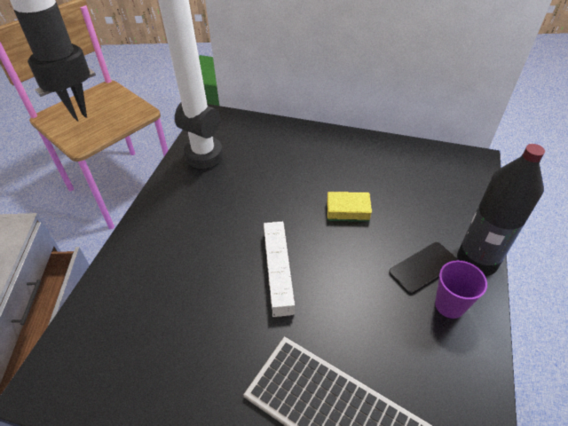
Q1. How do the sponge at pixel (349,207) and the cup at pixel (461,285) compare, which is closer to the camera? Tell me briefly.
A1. Looks like the cup.

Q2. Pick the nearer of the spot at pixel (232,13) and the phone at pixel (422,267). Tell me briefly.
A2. I'd say the phone at pixel (422,267).

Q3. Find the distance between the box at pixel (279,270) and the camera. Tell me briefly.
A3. About 0.92 meters from the camera.

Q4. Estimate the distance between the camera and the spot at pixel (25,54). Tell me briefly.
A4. Estimated at 1.85 meters.

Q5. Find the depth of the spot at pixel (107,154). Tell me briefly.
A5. Somewhere near 2.53 meters.

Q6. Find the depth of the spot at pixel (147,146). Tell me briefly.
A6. It's 2.57 meters away.

